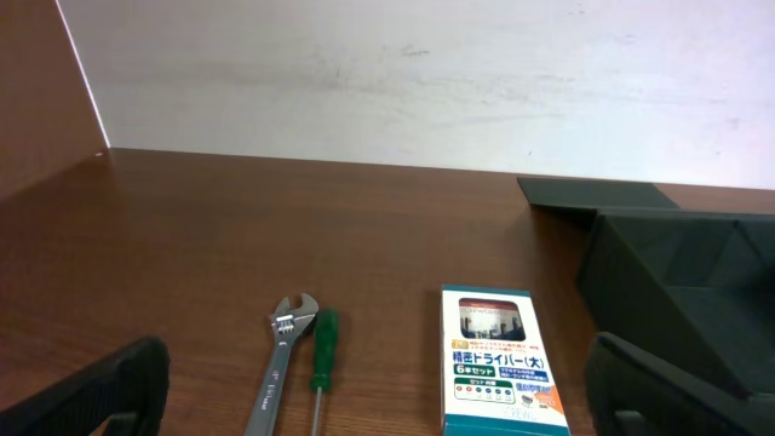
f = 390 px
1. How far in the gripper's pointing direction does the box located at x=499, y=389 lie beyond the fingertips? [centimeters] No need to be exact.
11 cm
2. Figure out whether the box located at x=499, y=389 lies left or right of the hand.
right
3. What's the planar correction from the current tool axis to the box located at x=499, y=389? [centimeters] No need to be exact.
7 cm right, then 14 cm down
